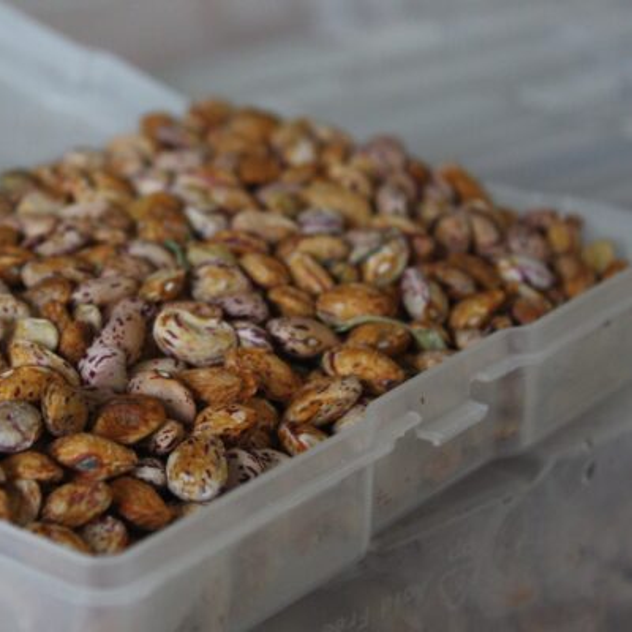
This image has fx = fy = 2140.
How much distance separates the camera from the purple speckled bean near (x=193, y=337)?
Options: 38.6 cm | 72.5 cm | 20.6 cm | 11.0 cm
38.6 cm
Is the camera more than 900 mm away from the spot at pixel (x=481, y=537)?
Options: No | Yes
No
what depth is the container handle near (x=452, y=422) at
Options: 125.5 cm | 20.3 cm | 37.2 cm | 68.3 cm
37.2 cm
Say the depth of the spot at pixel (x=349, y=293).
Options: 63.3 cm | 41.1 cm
41.1 cm
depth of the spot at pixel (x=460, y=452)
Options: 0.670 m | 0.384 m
0.384 m
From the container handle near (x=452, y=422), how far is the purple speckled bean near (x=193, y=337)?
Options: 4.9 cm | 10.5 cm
4.9 cm
